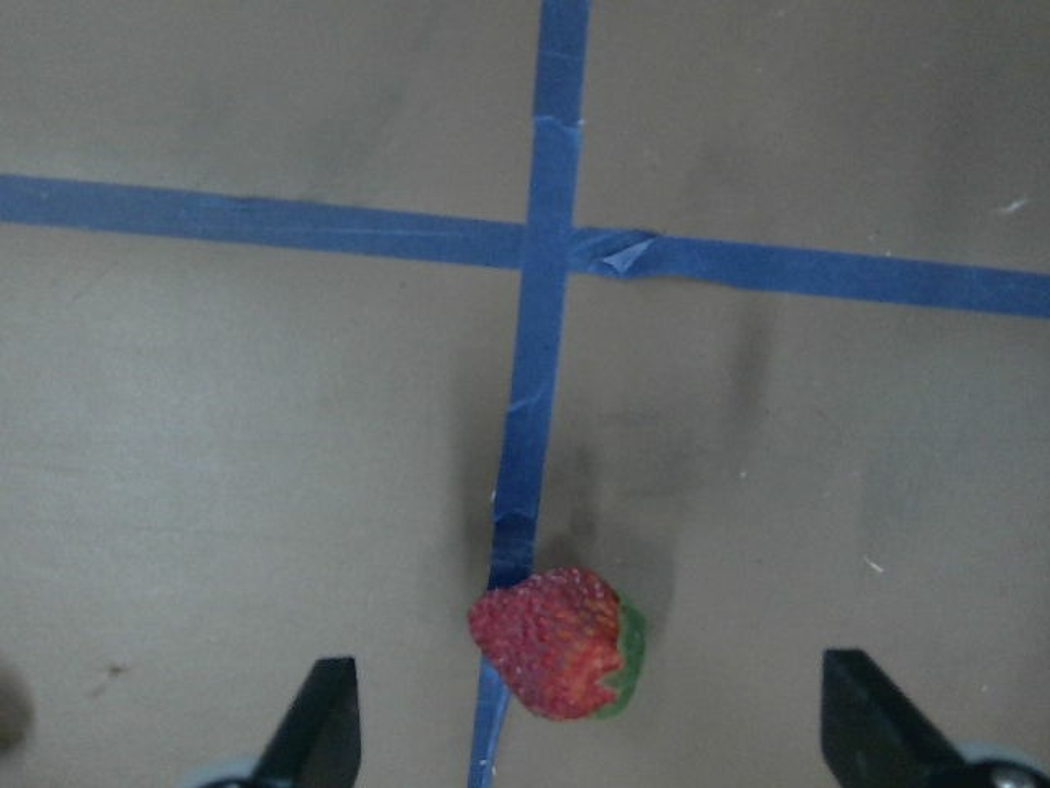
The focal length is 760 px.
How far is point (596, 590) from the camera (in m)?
0.169
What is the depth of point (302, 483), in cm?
17.7
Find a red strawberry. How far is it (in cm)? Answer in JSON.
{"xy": [560, 636], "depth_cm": 16.1}
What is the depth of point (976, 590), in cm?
19.0
